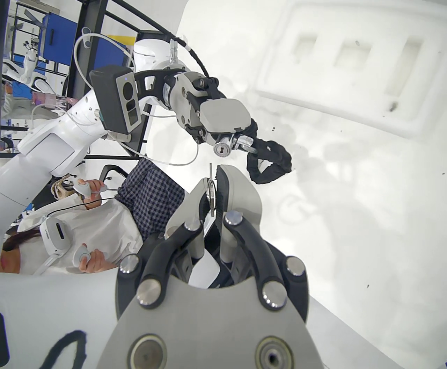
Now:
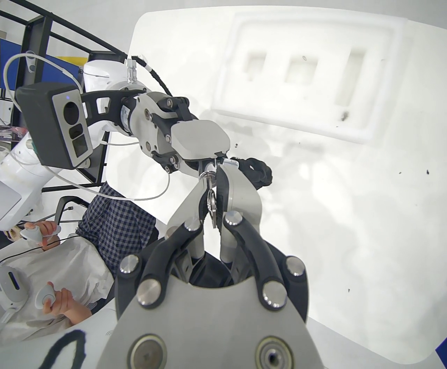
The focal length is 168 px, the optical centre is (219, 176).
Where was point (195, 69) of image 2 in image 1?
[241, 50]
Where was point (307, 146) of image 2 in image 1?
[348, 135]
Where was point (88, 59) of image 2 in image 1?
[137, 38]
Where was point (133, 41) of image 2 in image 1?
[182, 22]
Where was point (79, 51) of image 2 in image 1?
[128, 30]
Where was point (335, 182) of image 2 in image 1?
[374, 175]
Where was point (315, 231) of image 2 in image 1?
[343, 223]
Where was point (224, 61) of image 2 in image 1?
[271, 42]
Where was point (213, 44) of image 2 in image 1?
[262, 25]
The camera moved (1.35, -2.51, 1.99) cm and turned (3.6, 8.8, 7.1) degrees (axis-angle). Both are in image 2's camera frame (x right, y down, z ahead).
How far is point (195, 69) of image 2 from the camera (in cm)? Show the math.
Match in image 1: (241, 50)
Lens distortion: small
With the camera's turn undone = (241, 50) rotated by (-3.6, -8.8, -7.1) degrees = (200, 66)
Disparity in x = 200 - 195 = 5 px, too small to triangulate
Depth by eye ~ 42.6 cm
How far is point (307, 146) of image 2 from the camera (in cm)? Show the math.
Match in image 1: (348, 135)
Lens distortion: too large to triangulate
Depth by eye ~ 33.3 cm
